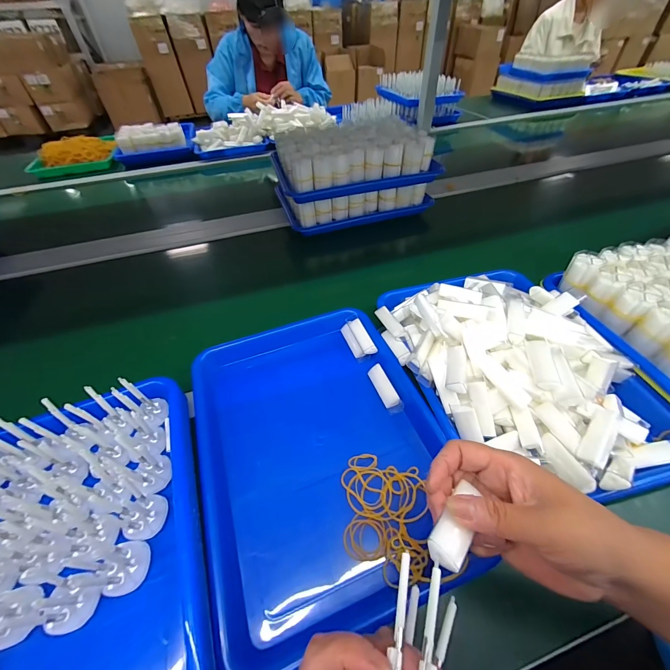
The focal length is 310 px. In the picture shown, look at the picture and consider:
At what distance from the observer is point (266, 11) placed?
103.8cm

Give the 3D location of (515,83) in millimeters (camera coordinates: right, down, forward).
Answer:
(766, -1066, 1305)

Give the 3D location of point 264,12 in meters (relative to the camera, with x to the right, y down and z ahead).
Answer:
(-0.237, -1.086, 1.035)

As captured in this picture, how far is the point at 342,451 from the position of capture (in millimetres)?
362

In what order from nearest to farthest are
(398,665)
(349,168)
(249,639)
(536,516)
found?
1. (398,665)
2. (536,516)
3. (249,639)
4. (349,168)

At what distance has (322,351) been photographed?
0.45 metres

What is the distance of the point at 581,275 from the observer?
0.42 metres

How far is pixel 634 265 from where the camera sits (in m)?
0.41

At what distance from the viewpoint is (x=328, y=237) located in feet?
2.36

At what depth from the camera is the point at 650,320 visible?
0.36 m

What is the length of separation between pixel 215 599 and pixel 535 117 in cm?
171.9

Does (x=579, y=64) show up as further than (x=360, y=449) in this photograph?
Yes

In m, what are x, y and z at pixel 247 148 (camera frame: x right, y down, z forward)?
(-0.287, -0.611, 1.009)

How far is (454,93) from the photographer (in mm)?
1104

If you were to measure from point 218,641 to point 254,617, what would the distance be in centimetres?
3.4

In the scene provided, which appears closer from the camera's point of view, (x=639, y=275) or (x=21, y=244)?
(x=639, y=275)

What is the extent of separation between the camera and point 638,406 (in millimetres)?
349

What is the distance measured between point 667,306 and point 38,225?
1.25m

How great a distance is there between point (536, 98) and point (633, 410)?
139.6cm

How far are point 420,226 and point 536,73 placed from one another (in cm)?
104.8

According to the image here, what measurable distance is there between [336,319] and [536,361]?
0.25 meters

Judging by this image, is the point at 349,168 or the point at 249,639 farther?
the point at 349,168

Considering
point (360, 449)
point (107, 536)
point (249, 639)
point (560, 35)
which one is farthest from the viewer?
point (560, 35)
